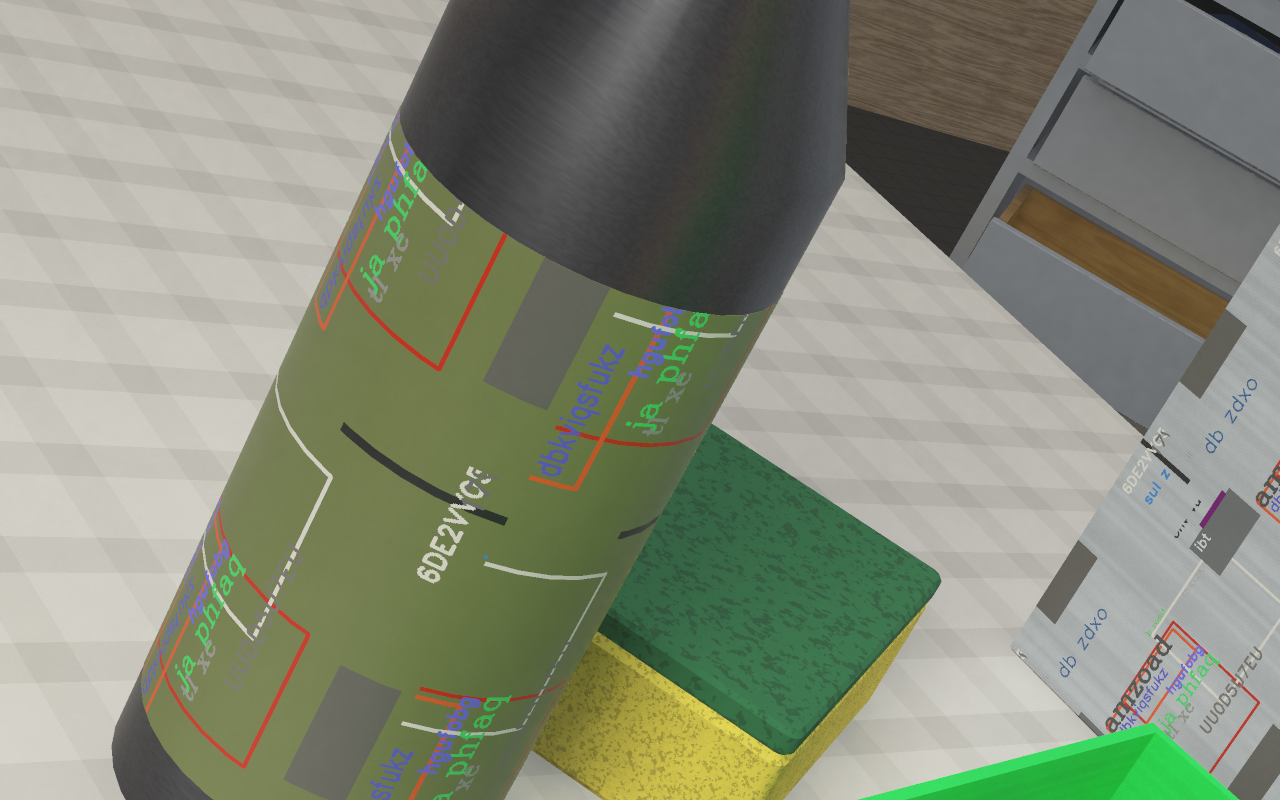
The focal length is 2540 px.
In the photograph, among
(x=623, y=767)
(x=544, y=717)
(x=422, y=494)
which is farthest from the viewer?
(x=623, y=767)

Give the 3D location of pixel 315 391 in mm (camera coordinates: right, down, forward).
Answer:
(-52, -1, 405)

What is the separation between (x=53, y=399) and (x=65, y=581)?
66mm

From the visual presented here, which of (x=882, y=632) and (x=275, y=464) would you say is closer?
(x=275, y=464)

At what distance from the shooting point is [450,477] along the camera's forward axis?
15.53 inches

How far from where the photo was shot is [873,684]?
57.1 centimetres

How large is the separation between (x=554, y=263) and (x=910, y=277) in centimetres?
48.8

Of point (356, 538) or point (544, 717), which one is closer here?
point (356, 538)

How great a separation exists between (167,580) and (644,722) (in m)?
0.099

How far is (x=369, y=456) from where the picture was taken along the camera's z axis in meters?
0.398

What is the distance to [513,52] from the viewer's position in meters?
0.375

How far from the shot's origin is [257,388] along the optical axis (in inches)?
23.05

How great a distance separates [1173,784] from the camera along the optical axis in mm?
471

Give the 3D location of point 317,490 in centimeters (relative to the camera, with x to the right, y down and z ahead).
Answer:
(-5.1, 1.4, 40.5)

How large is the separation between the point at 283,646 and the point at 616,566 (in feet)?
0.183

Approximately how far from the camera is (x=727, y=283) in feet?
1.268

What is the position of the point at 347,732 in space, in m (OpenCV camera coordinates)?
(-0.048, 0.054, 0.415)

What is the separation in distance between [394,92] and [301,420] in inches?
15.35

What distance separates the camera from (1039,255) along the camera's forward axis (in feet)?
6.963

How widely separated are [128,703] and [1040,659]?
0.271m

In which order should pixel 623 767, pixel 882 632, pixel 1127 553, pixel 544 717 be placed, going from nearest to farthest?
pixel 544 717 → pixel 623 767 → pixel 882 632 → pixel 1127 553

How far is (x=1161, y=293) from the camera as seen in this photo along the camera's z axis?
7.576 feet

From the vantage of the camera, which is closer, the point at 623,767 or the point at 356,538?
the point at 356,538
